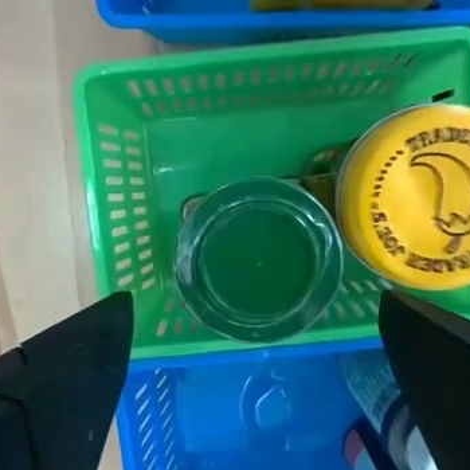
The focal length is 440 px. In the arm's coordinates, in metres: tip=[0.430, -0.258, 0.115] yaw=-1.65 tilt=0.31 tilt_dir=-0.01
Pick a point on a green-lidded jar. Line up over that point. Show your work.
Green-lidded jar: at (257, 258)
Where the gripper would land: (267, 308)
Error right in the image ~ -0.003 m
Error up in the image ~ 0.013 m
Image right, in the arm's axes = (cos(yaw), sin(yaw)) = (cos(-1.65), sin(-1.65)) = (-0.079, -0.997)
Image up, in the arm's axes = (-sin(yaw), cos(yaw)) = (0.997, -0.079)
Move = error right * image right + error up * image up = -0.003 * (-0.079, -0.997) + 0.013 * (0.997, -0.079) = (0.013, 0.002) m
New position = tip + move = (0.430, -0.258) + (0.013, 0.002) = (0.443, -0.256) m
Distance to move = sqrt(0.013**2 + 0.002**2) = 0.013 m
Lined up before moving (within 0.02 m)? 0.013 < 0.02, so yes
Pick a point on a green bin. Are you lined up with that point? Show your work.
Green bin: at (110, 160)
Where the gripper would land: (267, 308)
Error right in the image ~ -0.059 m
Error up in the image ~ 0.046 m
Image right, in the arm's axes = (cos(yaw), sin(yaw)) = (cos(-1.65), sin(-1.65)) = (-0.079, -0.997)
Image up, in the arm's axes = (-sin(yaw), cos(yaw)) = (0.997, -0.079)
Move = error right * image right + error up * image up = -0.059 * (-0.079, -0.997) + 0.046 * (0.997, -0.079) = (0.051, 0.055) m
New position = tip + move = (0.430, -0.258) + (0.051, 0.055) = (0.481, -0.203) m
Distance to move = sqrt(0.051**2 + 0.055**2) = 0.075 m
Lined up (within 0.02 m)? 0.075 >= 0.02, so no
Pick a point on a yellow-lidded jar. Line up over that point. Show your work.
Yellow-lidded jar: at (438, 198)
Where the gripper would land: (267, 308)
Error right in the image ~ 0.044 m
Error up in the image ~ 0.029 m
Image right, in the arm's axes = (cos(yaw), sin(yaw)) = (cos(-1.65), sin(-1.65)) = (-0.079, -0.997)
Image up, in the arm's axes = (-sin(yaw), cos(yaw)) = (0.997, -0.079)
Move = error right * image right + error up * image up = 0.044 * (-0.079, -0.997) + 0.029 * (0.997, -0.079) = (0.025, -0.046) m
New position = tip + move = (0.430, -0.258) + (0.025, -0.046) = (0.455, -0.304) m
Distance to move = sqrt(0.025**2 + (-0.046)**2) = 0.052 m
Lined up before moving (within 0.02 m)? 0.052 >= 0.02, so no
